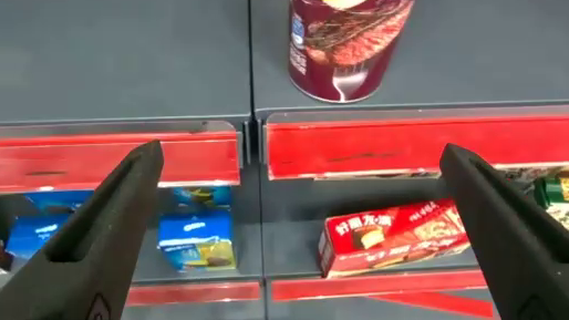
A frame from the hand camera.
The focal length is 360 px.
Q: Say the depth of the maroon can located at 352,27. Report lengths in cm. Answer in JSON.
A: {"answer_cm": 19.0}
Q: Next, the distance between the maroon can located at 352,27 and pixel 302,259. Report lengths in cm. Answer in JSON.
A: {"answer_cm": 44.1}
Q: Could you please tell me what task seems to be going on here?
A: A gripper seems to be reaching towards goods on shelves, perhaps to pick up or place an item.
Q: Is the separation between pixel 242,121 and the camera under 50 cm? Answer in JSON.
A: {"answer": true}
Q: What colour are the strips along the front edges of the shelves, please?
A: The strips along the shelf edges are red.
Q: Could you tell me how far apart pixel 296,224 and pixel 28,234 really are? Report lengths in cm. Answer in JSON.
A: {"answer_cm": 37.7}
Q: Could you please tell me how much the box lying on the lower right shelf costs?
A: Sorry, the photo can't tell me its price.
